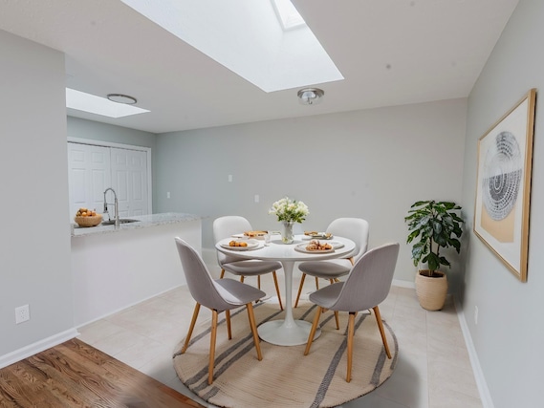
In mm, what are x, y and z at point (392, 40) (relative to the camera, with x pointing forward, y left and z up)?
(1966, -798, 1081)

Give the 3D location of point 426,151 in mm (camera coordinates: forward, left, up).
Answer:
(3395, -1772, 601)

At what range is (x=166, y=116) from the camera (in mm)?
4207

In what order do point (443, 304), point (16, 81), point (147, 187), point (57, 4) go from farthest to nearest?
point (147, 187), point (443, 304), point (16, 81), point (57, 4)

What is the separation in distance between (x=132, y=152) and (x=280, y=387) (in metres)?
4.62

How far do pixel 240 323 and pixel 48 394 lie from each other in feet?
4.48

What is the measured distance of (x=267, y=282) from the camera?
384 cm

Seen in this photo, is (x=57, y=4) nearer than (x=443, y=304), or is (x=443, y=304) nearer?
(x=57, y=4)

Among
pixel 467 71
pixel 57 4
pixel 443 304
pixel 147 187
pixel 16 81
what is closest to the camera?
pixel 57 4

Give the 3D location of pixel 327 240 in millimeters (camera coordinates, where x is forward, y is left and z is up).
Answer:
(2546, -476, -311)

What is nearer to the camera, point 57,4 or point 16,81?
point 57,4

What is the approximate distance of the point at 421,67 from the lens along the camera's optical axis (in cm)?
240

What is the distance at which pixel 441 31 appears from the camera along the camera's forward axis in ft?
6.07

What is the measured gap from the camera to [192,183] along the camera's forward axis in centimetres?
519

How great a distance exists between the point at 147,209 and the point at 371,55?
466 cm

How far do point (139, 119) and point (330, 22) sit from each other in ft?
11.6

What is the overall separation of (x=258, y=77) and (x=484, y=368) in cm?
280

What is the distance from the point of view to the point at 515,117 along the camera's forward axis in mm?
1416

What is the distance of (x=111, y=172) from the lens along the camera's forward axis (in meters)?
4.81

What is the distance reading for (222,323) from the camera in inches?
105

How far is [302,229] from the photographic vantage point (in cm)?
422

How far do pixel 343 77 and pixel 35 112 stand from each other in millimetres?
2409

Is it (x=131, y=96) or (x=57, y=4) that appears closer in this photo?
(x=57, y=4)
